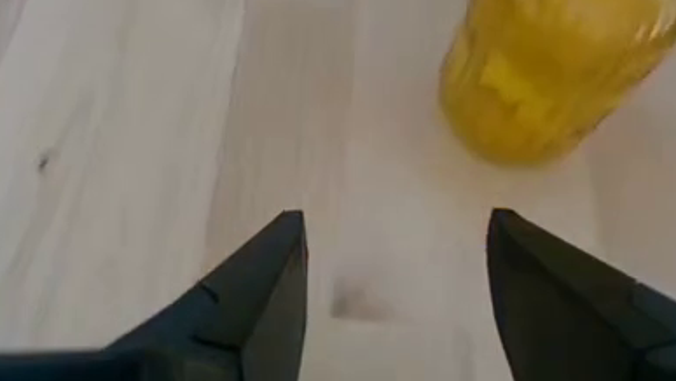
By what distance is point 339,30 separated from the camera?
234 mm

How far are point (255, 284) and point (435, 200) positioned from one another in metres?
0.14

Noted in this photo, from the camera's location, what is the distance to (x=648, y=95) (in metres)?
0.23

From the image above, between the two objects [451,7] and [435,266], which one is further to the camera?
[451,7]

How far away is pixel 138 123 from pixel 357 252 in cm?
9.7

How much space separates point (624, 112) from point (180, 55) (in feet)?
0.59

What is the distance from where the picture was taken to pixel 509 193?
0.21 metres

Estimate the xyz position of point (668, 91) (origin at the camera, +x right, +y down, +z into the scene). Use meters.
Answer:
(0.136, -0.041, 0.229)

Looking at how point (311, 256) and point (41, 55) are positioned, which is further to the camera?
point (41, 55)

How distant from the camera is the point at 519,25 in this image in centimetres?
16.2

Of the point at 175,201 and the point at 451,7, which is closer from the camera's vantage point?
the point at 175,201

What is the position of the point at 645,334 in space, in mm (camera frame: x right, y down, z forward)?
(34, 16, 63)

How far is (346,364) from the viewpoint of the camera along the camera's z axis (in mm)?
189

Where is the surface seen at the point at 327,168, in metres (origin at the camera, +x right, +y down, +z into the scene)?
(-0.004, -0.008, 0.212)

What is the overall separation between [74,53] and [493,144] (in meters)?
0.17

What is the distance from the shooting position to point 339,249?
0.20m

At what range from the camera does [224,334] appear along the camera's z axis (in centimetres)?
6.3

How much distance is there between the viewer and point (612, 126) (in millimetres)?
222

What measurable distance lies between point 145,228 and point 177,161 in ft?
0.09

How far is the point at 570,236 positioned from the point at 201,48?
0.16 m

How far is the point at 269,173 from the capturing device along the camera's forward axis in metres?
0.21
